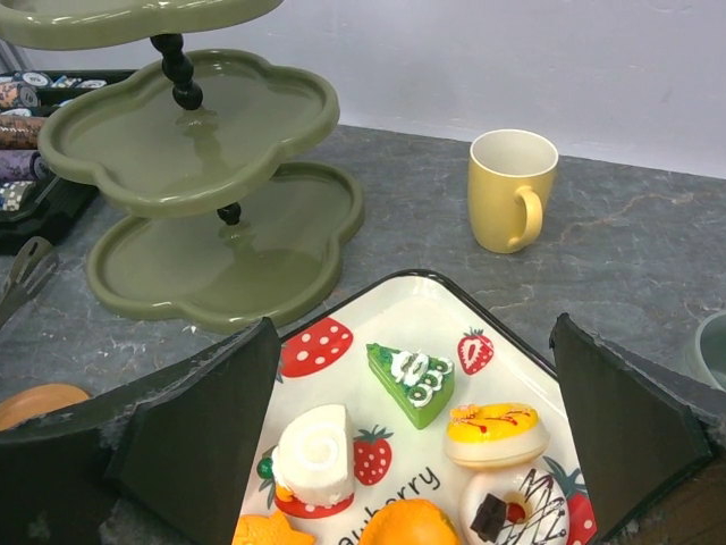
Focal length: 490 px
Q1. Relative to the gripper in the camera image, which side does the white donut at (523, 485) occupy, left or right?
Options: right | left
A1. right

Q2. To tow the white donut further from the centre of the photo, which side of it should the rope be tied to, right or left?
Options: left | right
A2. right

